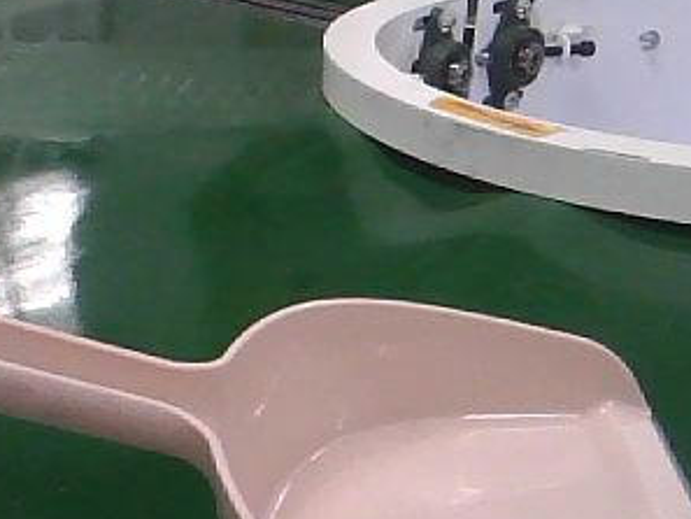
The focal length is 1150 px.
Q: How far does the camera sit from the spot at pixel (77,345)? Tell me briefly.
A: 32.3 cm or so.
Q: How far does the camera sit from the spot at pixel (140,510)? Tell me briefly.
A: 37.8 cm or so.
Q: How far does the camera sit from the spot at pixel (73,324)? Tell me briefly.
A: 50.7 cm or so.
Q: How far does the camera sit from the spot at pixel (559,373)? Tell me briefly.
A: 44.7 cm or so.
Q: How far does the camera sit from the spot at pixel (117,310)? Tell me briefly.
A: 52.3 cm or so.
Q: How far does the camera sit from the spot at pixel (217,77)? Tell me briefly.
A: 90.6 cm or so.
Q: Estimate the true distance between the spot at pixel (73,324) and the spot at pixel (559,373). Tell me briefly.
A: The distance is about 21.3 cm.
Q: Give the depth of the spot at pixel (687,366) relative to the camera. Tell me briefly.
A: It's 50.3 cm away.
